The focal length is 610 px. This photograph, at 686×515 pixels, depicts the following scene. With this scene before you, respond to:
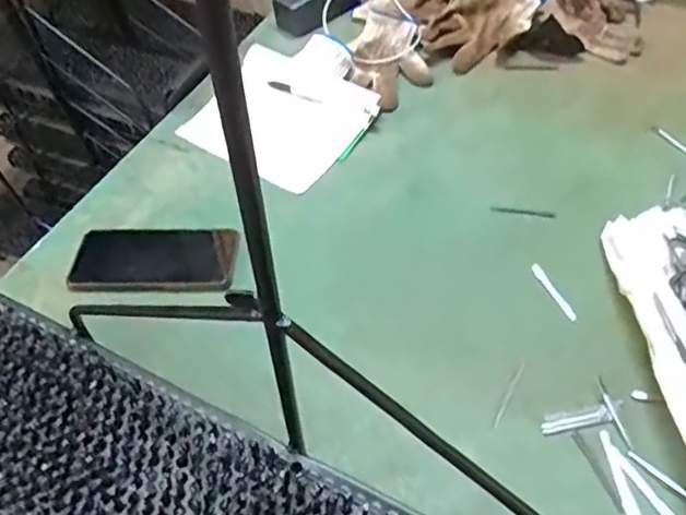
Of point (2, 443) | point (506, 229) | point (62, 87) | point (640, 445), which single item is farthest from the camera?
point (62, 87)

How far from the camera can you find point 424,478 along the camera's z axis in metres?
0.479

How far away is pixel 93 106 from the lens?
1283 millimetres

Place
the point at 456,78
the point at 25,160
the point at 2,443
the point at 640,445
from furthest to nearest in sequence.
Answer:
1. the point at 25,160
2. the point at 456,78
3. the point at 640,445
4. the point at 2,443

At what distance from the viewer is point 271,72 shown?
0.803 m

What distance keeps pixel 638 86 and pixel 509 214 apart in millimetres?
296

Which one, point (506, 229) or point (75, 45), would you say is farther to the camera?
point (75, 45)

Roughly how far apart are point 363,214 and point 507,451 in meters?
0.298

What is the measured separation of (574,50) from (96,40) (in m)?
0.860

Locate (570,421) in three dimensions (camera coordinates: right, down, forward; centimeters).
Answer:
(18.6, 13.4, 49.8)

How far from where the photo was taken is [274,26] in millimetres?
928

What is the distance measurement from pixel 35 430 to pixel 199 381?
0.563ft

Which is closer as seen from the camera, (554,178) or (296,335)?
(296,335)

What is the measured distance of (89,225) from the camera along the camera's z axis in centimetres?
65.7

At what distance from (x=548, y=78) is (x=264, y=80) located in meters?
0.370

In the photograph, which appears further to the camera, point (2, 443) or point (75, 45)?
point (75, 45)

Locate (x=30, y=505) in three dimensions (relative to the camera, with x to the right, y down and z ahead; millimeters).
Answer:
(-206, 163, 402)

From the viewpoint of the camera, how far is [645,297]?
1.790ft

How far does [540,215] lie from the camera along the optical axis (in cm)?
65.5

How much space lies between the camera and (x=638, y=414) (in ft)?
1.646

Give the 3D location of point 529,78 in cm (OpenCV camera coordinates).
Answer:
(24.3, -23.4, 79.8)

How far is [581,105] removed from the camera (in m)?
0.764

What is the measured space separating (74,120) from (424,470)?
3.893 ft
